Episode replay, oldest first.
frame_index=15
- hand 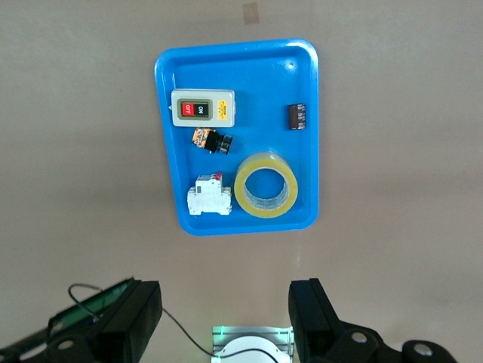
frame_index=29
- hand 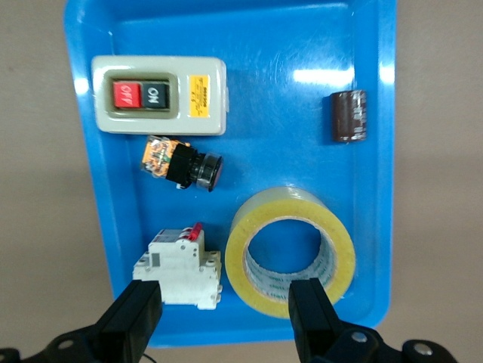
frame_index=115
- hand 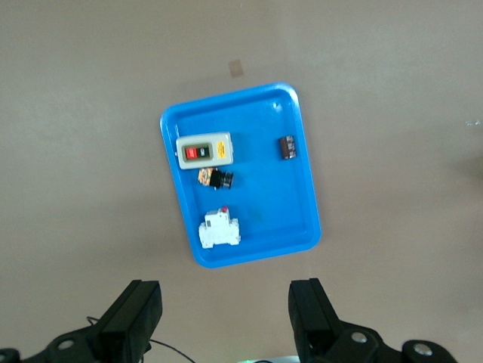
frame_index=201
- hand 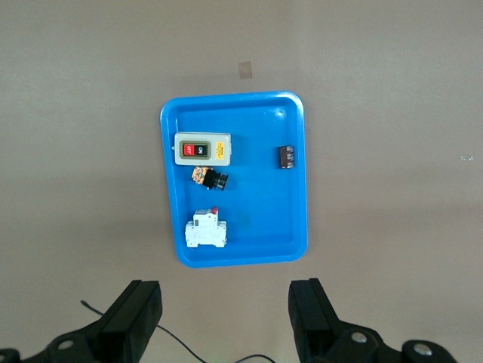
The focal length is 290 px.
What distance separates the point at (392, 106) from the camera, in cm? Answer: 56.7
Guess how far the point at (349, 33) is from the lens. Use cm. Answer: 54.0
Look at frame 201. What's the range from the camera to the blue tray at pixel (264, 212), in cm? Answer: 60.4
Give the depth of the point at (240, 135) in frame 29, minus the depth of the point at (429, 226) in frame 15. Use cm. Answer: -31.3
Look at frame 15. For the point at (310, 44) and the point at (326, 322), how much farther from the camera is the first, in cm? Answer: 33.1
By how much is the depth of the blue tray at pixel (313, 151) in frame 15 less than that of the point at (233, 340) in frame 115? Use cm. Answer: 15.5
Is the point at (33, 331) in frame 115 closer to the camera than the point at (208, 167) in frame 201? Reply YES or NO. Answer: NO
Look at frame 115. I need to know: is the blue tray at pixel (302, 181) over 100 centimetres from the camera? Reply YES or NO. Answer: NO
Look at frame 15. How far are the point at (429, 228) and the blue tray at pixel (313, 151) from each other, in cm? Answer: 30.7
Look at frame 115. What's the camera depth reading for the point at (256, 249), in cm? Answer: 60.5
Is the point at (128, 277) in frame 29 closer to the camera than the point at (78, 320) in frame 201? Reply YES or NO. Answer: YES
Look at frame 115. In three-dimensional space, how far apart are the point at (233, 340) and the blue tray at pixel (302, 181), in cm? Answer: 39.8
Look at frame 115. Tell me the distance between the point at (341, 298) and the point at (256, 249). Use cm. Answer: 22.9
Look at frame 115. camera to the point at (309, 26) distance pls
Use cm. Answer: 54.6
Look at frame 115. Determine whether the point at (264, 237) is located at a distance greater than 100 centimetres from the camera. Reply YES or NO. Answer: NO
